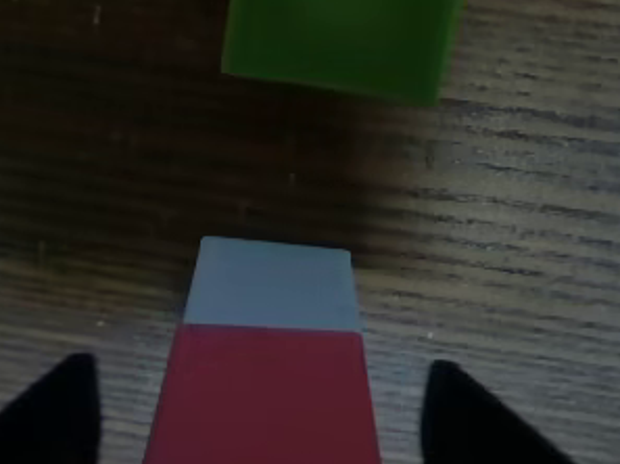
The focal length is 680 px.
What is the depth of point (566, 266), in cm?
11.6
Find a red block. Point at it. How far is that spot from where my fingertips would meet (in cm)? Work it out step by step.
Where the fingertips would meet: pixel (254, 401), depth ~ 9.6 cm
Red block: pixel (264, 439), depth ~ 7.1 cm
Ahead = object depth - fingertip depth = 7.1 - 9.6 = -2.5 cm
Right of the fingertips ~ 0.1 cm
Down from the fingertips ~ -0.5 cm
Total distance = sqrt(ahead**2 + right**2 + down**2) = sqrt((-2.5)**2 + 0.1**2 + (-0.5)**2) = 2.6 cm
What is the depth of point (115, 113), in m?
0.11
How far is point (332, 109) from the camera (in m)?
0.11
